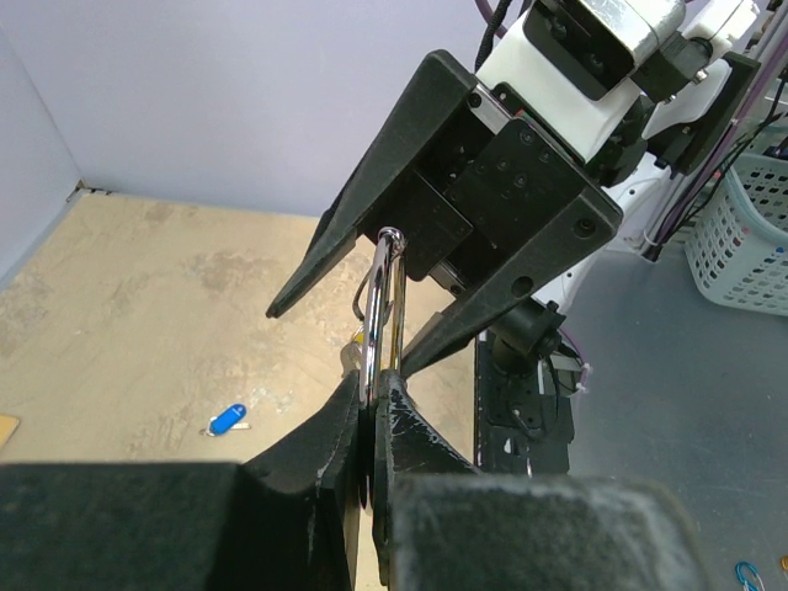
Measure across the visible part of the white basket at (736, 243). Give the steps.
Real span: about 22.0 cm
Edges: (736, 164), (736, 307)
Span in the image = 307 - 164 = 143 px
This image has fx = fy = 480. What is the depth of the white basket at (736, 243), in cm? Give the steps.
Distance = focal length * real span / span in the image = 480 * 22.0 / 143 = 73.8 cm
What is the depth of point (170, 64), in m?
0.71
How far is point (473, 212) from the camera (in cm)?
21.2
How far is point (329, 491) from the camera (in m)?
0.06
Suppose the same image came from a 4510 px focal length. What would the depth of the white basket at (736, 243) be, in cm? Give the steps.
Distance = focal length * real span / span in the image = 4510 * 22.0 / 143 = 693.8 cm
